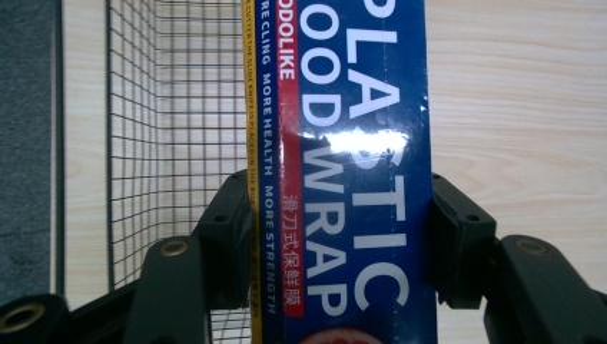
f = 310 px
The tabletop @ <516, 101> appears at a camera distance of 28.9 centimeters.
The distance between the lens and the long blue plastic wrap box @ <351, 172> is 7.4 centimeters.
The offset in depth of the spot at pixel <19, 274> relative to the spot at pixel <264, 323> is 77.1 centimeters.
In this image, the depth of the spot at pixel <98, 175> is roughly 25.3 centimeters.
Between the spot at pixel <413, 165> and the spot at pixel <564, 177>, the one closer to the camera is the spot at pixel <413, 165>.
The distance from the camera to the spot at pixel <307, 265> comes out to 7.1 centimeters.
Looking through the camera, the spot at pixel <564, 45> is about 29.3 centimeters away.
